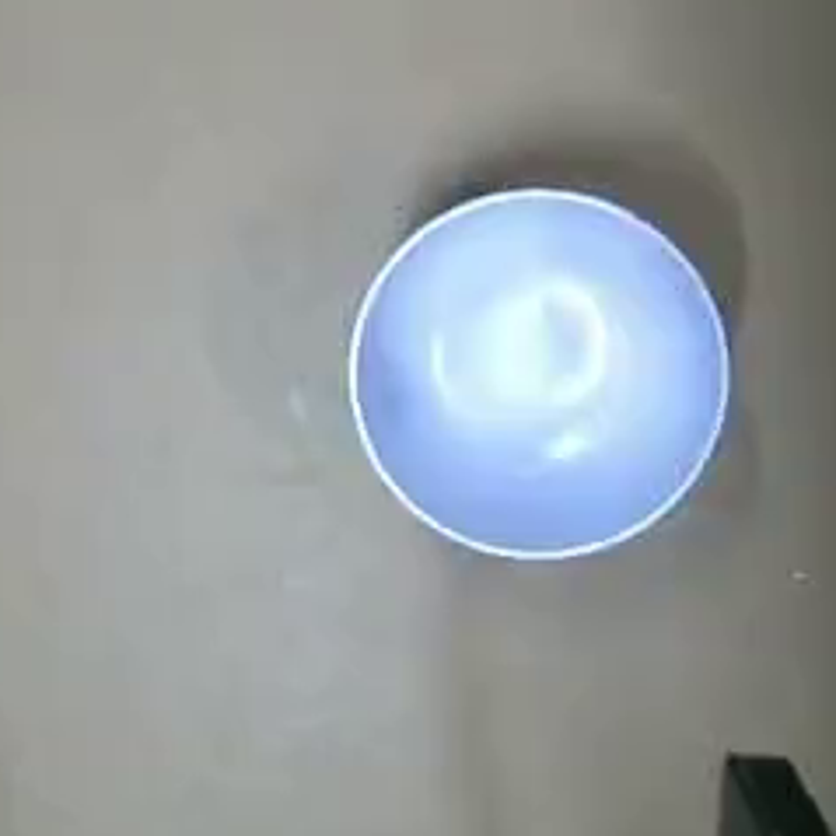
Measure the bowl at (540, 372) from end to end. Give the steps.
True size ≈ 14.3 cm
Edge pixels: (351, 376), (729, 376)
Size in pixels = 729 - 351 = 378 px
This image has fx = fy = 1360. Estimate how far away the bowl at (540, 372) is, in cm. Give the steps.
Depth = focal length × true size / size in pixels = 1360 × 14.3 / 378 = 51.4 cm
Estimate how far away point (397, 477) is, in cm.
51.5
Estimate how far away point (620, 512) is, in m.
0.507
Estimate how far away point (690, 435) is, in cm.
50.8
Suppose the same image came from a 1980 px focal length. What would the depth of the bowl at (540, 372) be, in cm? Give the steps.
Depth = focal length × true size / size in pixels = 1980 × 14.3 / 378 = 74.9 cm
